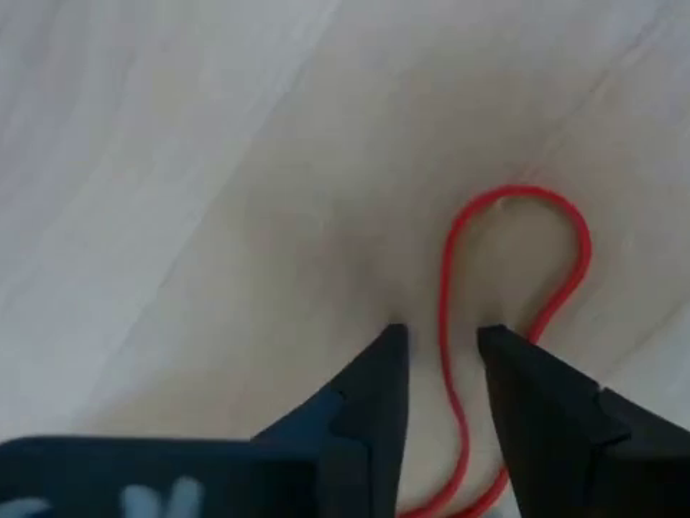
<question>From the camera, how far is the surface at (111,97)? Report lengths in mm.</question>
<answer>about 90mm</answer>
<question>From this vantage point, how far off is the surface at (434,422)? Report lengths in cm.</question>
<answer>about 9.8cm</answer>
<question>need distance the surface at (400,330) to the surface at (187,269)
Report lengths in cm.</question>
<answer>about 4.5cm</answer>
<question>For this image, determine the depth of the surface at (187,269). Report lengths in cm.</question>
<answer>about 9.8cm</answer>
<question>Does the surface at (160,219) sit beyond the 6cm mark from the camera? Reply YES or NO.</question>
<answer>YES</answer>
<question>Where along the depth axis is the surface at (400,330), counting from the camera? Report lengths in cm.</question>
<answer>about 9.5cm</answer>
